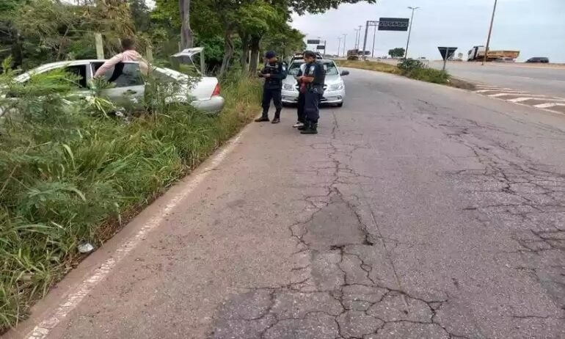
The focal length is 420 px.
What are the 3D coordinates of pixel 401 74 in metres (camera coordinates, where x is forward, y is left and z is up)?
(34.03, -9.76, 7.78)

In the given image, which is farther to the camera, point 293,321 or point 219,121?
point 219,121

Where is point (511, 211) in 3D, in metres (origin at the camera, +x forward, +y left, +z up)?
(4.41, -2.42, -0.45)

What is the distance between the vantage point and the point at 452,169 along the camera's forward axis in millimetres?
5977

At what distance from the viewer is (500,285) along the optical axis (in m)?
3.02

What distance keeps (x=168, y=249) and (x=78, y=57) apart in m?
9.22

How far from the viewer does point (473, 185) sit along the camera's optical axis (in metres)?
5.26

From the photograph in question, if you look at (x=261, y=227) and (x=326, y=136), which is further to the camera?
(x=326, y=136)

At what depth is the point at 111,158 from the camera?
462 cm

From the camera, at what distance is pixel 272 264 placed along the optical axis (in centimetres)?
329

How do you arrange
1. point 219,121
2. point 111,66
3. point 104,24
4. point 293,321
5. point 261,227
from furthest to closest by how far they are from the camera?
point 104,24 > point 219,121 > point 111,66 > point 261,227 > point 293,321

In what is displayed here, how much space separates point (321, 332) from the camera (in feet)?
8.22

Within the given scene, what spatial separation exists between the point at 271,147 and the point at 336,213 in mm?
3229

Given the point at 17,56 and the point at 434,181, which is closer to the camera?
the point at 434,181

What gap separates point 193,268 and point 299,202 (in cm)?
170

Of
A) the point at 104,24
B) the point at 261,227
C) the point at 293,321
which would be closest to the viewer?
the point at 293,321

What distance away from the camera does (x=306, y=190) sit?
500 centimetres

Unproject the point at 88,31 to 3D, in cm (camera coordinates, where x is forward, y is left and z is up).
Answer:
(980, 457, 324)

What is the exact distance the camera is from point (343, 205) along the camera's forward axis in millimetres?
4551

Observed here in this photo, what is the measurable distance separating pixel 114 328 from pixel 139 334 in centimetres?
17

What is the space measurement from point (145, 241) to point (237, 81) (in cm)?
1014

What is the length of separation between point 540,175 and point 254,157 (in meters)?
4.09

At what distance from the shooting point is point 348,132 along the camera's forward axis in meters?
8.75
